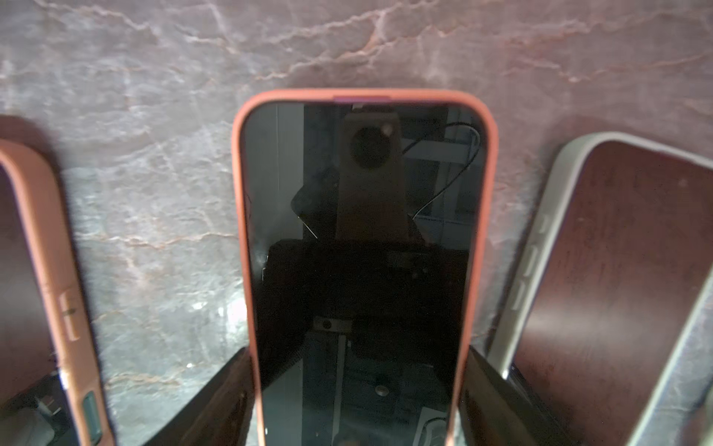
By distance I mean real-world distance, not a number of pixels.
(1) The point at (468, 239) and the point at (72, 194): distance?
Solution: 14.1 cm
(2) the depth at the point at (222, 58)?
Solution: 8.7 cm
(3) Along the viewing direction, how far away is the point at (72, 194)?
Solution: 9.1 cm
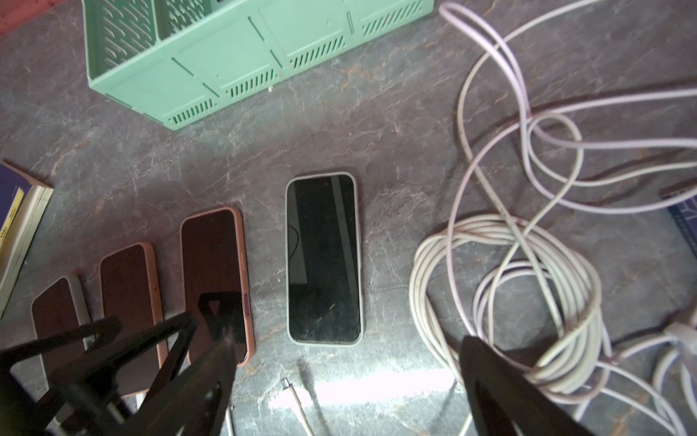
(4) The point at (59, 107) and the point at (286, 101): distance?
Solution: 38.6 cm
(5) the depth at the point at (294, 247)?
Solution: 24.7 cm
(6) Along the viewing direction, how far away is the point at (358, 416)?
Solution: 21.7 cm
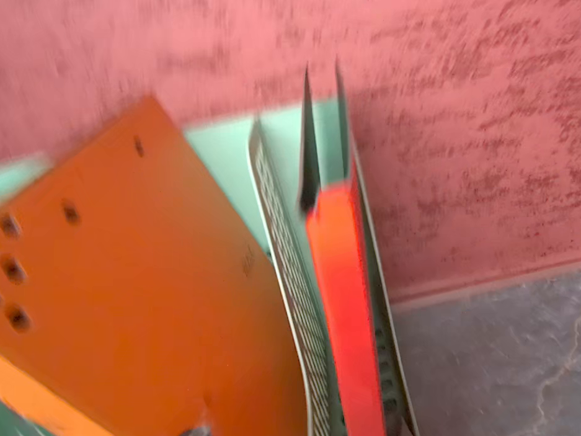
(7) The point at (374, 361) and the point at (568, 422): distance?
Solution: 27.4 cm
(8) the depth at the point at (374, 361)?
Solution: 20.8 cm
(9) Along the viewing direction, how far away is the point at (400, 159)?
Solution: 46.1 cm
